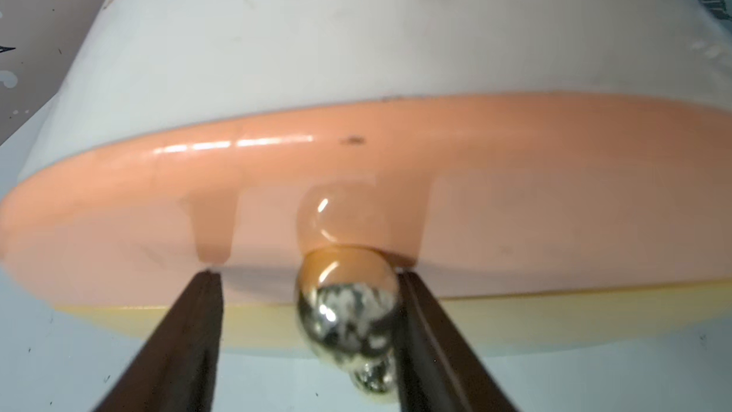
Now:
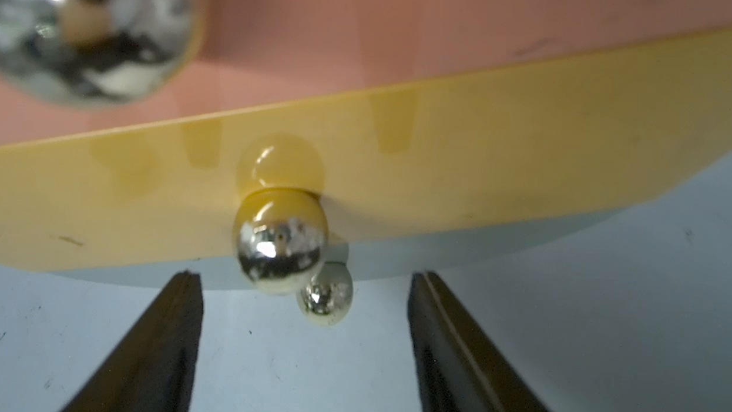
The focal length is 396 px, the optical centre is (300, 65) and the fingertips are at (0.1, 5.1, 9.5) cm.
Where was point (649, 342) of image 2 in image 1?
out of view
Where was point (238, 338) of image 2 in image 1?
[306, 399]
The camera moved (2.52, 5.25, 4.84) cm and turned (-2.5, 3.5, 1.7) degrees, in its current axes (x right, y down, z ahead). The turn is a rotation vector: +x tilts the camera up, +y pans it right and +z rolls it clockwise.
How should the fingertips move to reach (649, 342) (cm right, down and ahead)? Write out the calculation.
Same point in image 1: out of view, so can't triangulate
Depth ~ 17.4 cm
Right of the camera ~ 15.4 cm
Down from the camera ~ 11.4 cm
Offset = (right, down, depth) - fingertips = (15.4, 11.4, 17.4) - (0.1, 5.1, 9.5) = (15.3, 6.3, 7.9) cm
Between the fingers? no
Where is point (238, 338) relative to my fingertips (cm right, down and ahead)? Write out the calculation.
Same point in image 1: (306, 399)
Lens distortion: small
With the camera's turn undone = (306, 399) rotated by (2.5, -3.5, -1.7) degrees = (291, 371)
Shift in x = 291 - 238 = 53 px
Pixels from centre = 291 - 300 = -9 px
Depth = (focal length * move right - pixels from centre * move ahead) / shift = (396 * 2.52 - (-9) * 4.84) / 53 = (997.92 - (-43.56)) / 53 = 1041.48 / 53 = 19.7 cm
Right of the camera ~ -3.1 cm
Down from the camera ~ 12.7 cm
Offset = (right, down, depth) - fingertips = (-3.1, 12.7, 19.7) - (0.1, 5.1, 9.5) = (-3.2, 7.6, 10.2) cm
Between the fingers? no
